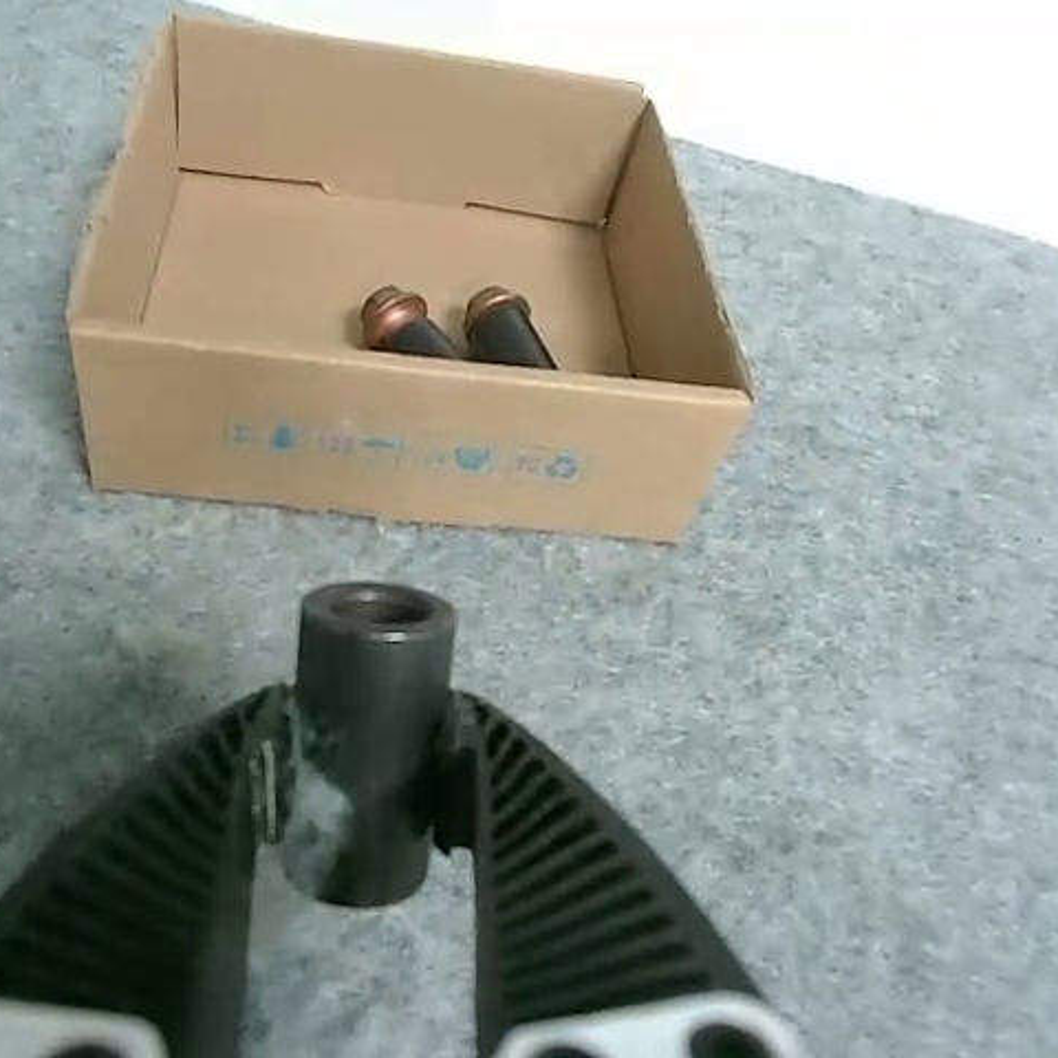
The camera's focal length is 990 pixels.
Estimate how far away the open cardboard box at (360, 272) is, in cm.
23.7
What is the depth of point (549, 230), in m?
0.34
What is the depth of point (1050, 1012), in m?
0.19
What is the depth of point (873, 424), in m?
0.31
